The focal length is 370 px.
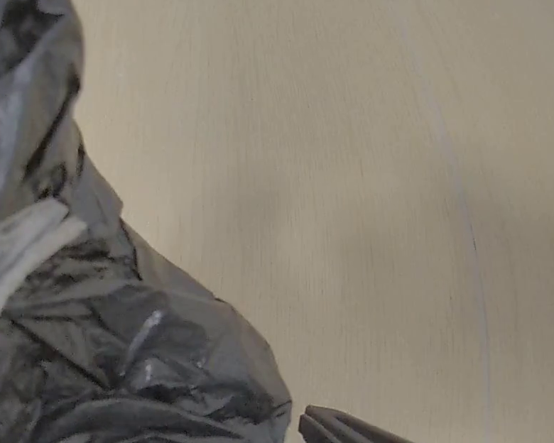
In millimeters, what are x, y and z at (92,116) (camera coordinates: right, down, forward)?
(-100, -62, 185)

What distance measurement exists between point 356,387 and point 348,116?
139 mm

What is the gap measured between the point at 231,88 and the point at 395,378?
0.169 meters

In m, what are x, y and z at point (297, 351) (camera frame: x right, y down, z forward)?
(0.011, 0.055, 0.159)

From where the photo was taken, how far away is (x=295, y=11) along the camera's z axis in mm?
244

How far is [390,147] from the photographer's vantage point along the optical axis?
210 mm

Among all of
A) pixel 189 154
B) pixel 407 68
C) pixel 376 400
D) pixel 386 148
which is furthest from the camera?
pixel 407 68

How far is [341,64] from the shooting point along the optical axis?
22.9 cm

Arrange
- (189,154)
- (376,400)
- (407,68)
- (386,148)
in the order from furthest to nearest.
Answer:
(407,68)
(386,148)
(189,154)
(376,400)

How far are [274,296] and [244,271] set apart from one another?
1.7 cm

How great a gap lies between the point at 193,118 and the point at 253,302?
0.102m

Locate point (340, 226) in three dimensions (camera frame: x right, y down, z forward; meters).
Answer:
(0.031, 0.002, 0.185)

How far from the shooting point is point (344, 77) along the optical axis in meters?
0.225

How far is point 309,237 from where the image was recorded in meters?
0.180

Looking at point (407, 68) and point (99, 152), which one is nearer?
point (99, 152)

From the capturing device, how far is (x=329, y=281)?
0.570 feet

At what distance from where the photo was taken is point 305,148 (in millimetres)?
199

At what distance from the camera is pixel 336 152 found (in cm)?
20.2

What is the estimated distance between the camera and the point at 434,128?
0.727 feet

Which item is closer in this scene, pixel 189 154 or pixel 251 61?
pixel 189 154

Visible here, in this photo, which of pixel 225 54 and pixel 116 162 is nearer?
pixel 116 162

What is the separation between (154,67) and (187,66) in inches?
0.80

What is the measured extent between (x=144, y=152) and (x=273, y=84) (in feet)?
0.280
